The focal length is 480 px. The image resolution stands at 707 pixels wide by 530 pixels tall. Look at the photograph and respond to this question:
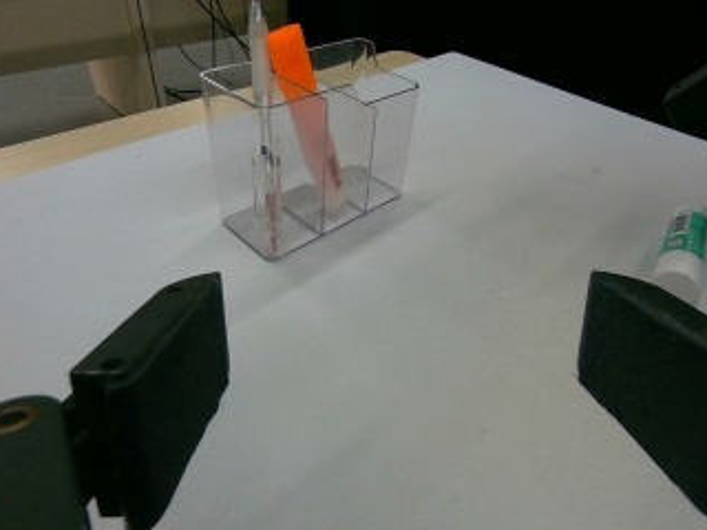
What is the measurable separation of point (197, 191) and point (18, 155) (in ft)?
0.62

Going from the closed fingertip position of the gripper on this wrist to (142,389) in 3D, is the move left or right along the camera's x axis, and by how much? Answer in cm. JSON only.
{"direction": "left", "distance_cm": 4.1}

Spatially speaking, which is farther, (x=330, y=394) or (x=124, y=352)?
(x=330, y=394)

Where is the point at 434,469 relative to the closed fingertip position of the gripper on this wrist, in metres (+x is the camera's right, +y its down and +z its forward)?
(0.023, 0.082, 0.094)

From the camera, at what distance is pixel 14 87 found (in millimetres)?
2100

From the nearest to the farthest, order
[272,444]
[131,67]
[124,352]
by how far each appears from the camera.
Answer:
1. [124,352]
2. [272,444]
3. [131,67]

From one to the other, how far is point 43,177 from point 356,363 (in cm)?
28.4

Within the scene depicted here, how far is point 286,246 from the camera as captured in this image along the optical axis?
305 millimetres

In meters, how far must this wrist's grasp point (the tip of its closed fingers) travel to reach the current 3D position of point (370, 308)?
0.17

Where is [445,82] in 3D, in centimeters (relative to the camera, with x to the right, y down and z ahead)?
(11.0, -21.8, 57.1)

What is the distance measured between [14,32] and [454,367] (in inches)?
65.21

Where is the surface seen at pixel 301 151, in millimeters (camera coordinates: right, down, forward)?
(-29, -63, 268)

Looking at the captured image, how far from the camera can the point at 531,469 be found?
8.26 inches

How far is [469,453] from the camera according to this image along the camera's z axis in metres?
0.21

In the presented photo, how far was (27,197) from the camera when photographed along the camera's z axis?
0.34m

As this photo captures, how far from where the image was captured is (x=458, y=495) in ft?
0.65

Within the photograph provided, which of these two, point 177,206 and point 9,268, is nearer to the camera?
point 9,268

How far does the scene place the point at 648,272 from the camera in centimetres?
31.9

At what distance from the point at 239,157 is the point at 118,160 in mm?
169

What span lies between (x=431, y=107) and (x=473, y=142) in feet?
0.28

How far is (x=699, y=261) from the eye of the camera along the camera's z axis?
0.29m

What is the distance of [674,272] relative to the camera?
28.3 cm

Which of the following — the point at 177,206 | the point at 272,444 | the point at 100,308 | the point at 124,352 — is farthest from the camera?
the point at 177,206

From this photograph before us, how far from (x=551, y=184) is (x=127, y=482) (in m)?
0.40

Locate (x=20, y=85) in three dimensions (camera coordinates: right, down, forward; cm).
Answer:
(-145.0, -78.6, 211.8)

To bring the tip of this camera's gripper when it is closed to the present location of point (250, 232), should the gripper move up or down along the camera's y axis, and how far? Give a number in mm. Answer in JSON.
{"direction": "up", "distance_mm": 28}
